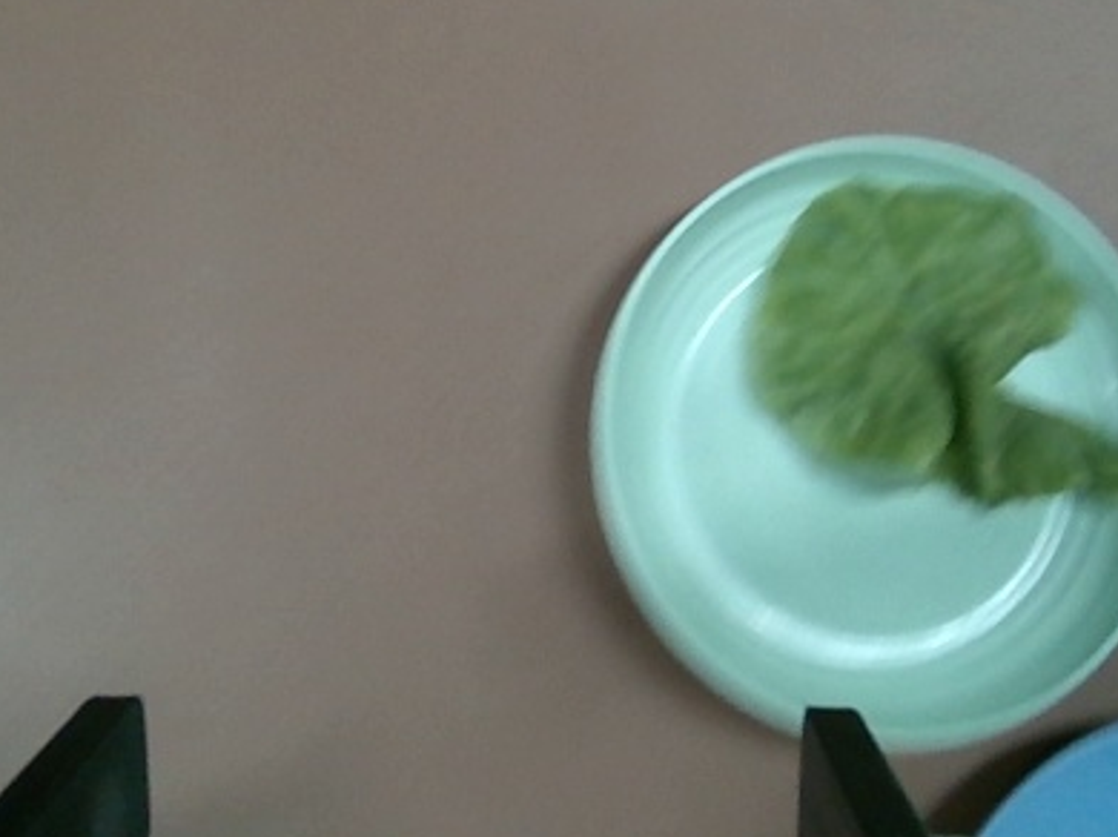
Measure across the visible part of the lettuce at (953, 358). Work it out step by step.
Physical span: about 10.5 cm
Opposite edges: (953, 184), (953, 482)
Apparent span = 482 - 184 = 298 px
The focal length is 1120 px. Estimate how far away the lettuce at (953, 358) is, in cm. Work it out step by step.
Depth = focal length * physical span / apparent span = 1120 * 10.5 / 298 = 39.5 cm
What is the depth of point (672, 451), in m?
0.37
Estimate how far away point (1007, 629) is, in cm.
37.4
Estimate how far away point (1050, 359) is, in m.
0.39
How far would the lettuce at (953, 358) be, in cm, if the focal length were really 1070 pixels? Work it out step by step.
Depth = focal length * physical span / apparent span = 1070 * 10.5 / 298 = 37.7 cm
